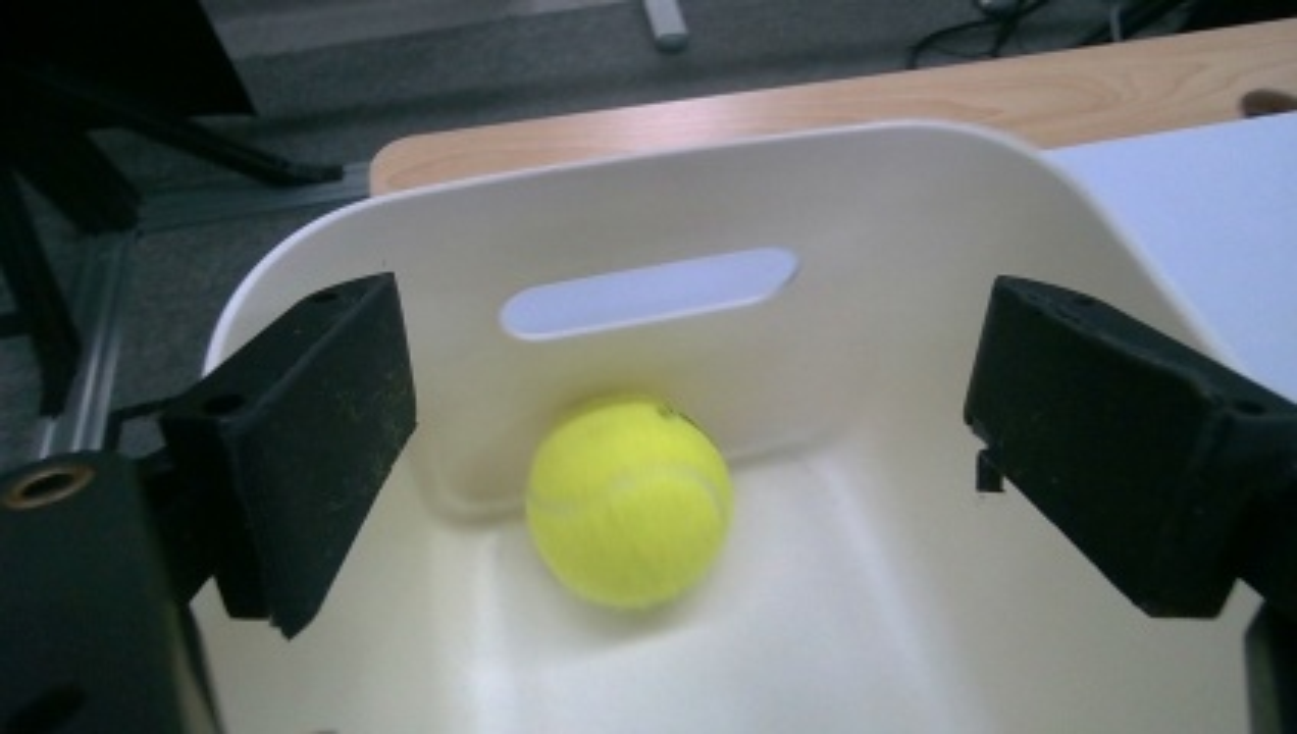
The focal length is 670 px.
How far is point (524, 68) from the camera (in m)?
1.414
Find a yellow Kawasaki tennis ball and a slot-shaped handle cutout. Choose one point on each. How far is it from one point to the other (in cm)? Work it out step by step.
Yellow Kawasaki tennis ball: at (628, 493), depth ≈ 19.7 cm
Slot-shaped handle cutout: at (683, 289), depth ≈ 28.8 cm
Difference across the image ≈ 7.5 cm
Depth difference = 28.8 - 19.7 = 9.1 cm
Straight-line distance = √(difference across the image² + depth difference²) = √(7.5² + 9.1²) = 11.8 cm
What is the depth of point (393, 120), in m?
1.332
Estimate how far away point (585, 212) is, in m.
0.158
